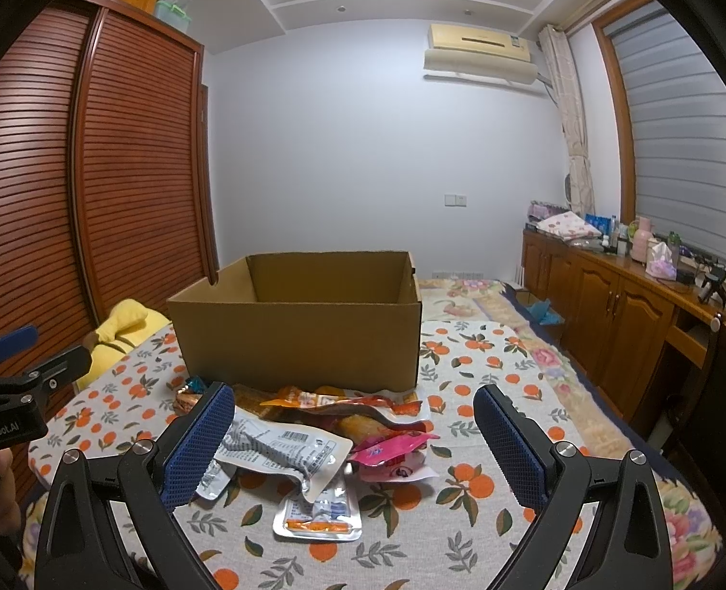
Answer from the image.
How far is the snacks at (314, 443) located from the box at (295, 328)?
Roughly 0.12 m
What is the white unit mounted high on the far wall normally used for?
Cooling or heating the room
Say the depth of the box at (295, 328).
Roughly 0.30 m
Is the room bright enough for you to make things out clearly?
Yes, the room is evenly lit and the main objects are clear.
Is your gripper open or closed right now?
Open
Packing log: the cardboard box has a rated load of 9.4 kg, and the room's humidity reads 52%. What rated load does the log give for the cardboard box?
The log gives the cardboard box a rated load of 9.4 kg.
